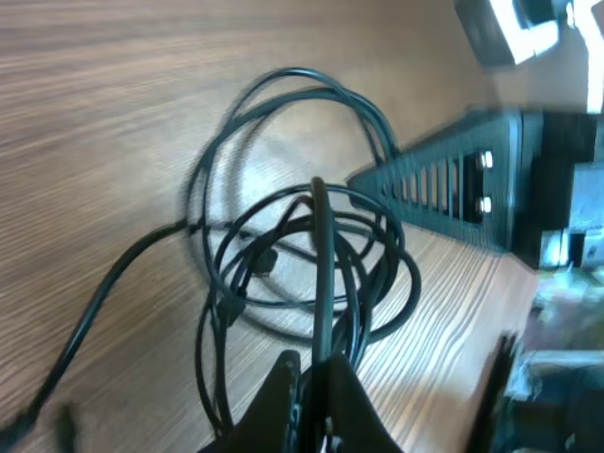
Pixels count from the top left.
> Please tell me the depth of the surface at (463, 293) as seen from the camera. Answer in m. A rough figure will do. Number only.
0.54
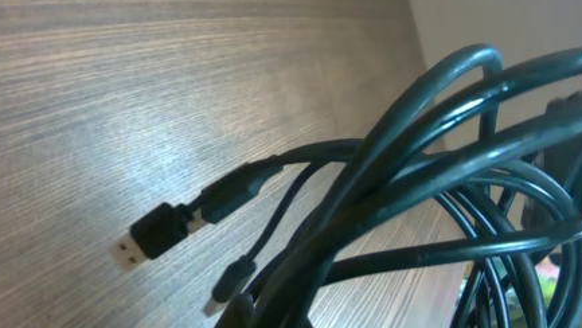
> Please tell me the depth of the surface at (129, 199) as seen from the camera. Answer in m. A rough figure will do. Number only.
0.25
